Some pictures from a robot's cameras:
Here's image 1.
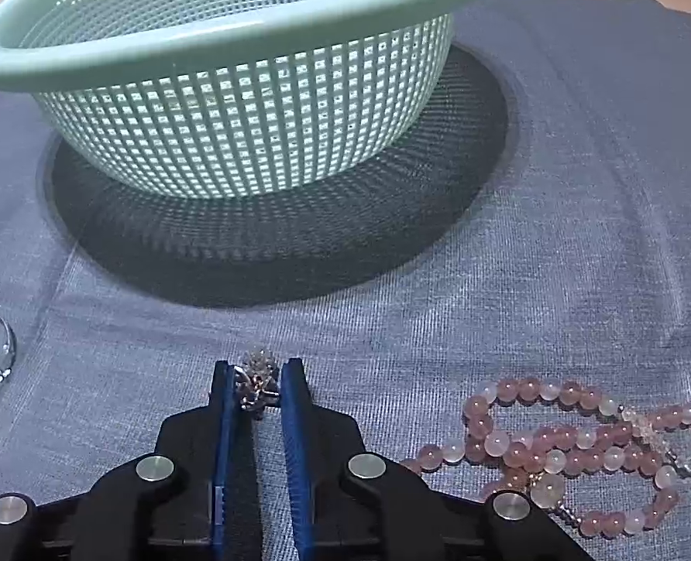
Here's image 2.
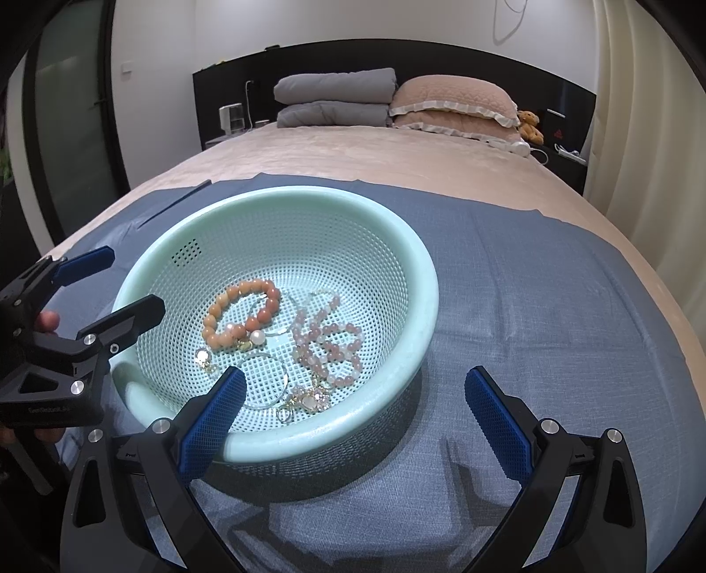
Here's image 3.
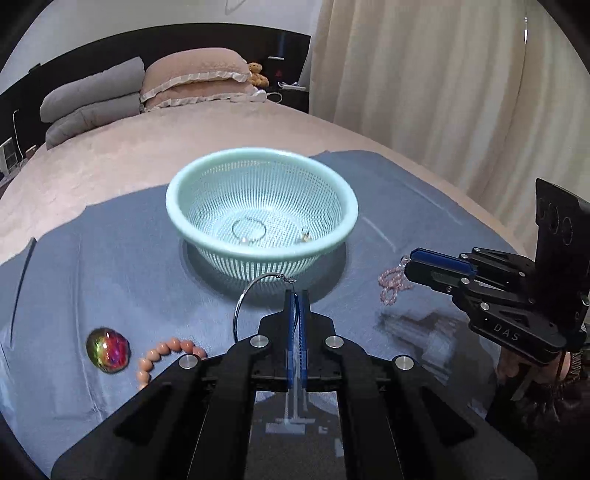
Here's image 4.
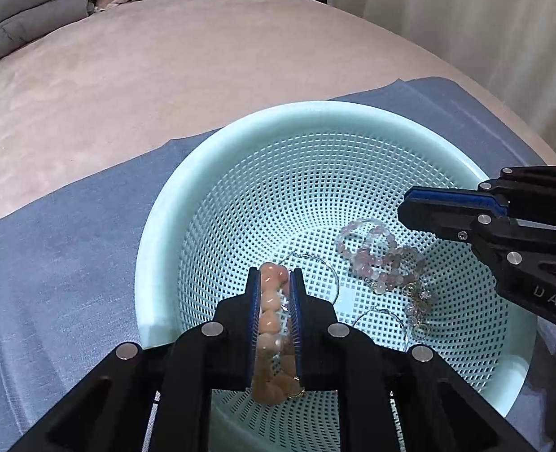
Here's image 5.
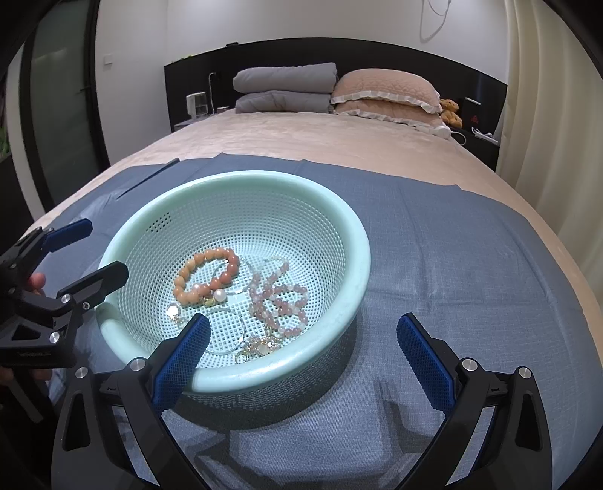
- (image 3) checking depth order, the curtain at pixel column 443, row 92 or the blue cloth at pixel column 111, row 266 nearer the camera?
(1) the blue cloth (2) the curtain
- (1)
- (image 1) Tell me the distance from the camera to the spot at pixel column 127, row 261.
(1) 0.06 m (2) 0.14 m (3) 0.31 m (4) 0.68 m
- (2)
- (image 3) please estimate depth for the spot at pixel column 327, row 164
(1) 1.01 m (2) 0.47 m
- (2)
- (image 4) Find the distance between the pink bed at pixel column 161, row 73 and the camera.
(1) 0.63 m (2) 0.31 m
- (2)
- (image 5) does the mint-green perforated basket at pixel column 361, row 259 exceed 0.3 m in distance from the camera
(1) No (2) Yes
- (1)
